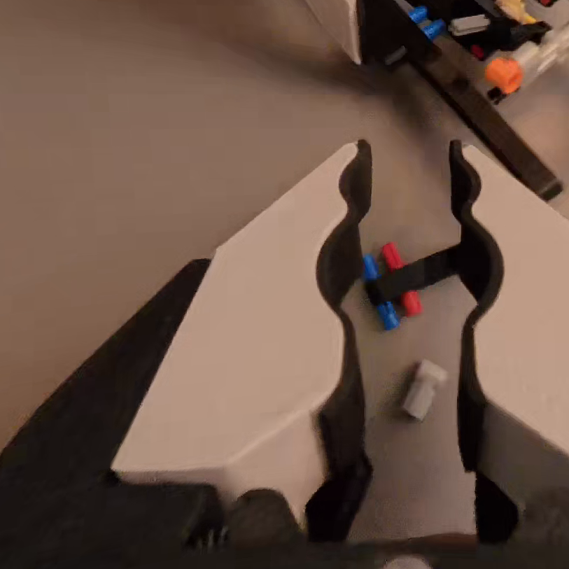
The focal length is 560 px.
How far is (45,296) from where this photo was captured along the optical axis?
19.7 cm

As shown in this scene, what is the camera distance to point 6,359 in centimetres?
19.6

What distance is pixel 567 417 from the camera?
66 mm

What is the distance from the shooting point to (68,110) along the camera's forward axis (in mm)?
205

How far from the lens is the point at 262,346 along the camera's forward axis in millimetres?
82

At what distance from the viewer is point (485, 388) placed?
71 mm
